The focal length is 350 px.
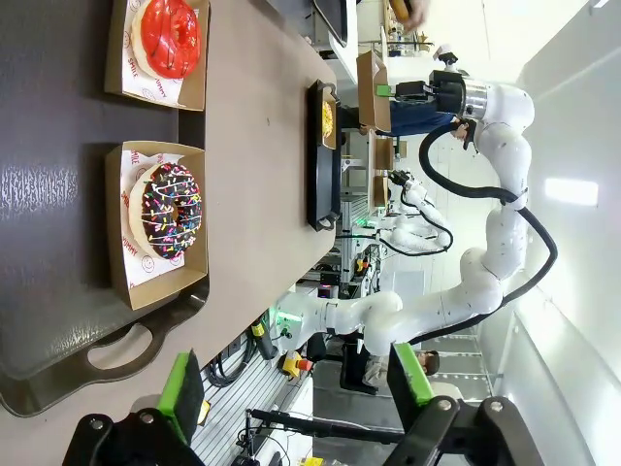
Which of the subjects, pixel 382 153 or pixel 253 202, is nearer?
pixel 253 202

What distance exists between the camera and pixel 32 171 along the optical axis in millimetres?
199

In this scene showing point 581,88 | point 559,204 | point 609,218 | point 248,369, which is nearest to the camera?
point 248,369

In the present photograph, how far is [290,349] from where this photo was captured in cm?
112.0

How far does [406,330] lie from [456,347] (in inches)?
179.48

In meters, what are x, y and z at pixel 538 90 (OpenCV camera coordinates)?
(2.547, -1.640, 3.102)

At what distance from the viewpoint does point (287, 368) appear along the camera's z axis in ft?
3.812

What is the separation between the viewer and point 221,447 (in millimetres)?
757

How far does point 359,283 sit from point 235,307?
2.318 metres

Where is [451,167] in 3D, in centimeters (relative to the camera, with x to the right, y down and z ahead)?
(189.3, -93.7, 438.0)

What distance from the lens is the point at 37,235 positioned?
0.209 metres

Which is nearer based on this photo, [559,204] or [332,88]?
[332,88]

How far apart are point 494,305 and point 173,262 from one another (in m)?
0.747

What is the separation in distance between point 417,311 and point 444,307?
0.084m

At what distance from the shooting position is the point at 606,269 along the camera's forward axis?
1966 mm

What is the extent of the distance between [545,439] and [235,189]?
353.5 cm

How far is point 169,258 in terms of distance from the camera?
0.322 metres

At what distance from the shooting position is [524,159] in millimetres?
606

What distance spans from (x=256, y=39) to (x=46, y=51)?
0.412 m

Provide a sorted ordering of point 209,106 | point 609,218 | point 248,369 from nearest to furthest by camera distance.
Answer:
point 209,106, point 248,369, point 609,218

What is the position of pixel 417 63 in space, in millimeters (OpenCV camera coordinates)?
(1390, -2245, 4014)

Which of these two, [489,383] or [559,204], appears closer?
[559,204]

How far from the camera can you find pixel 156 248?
305 millimetres
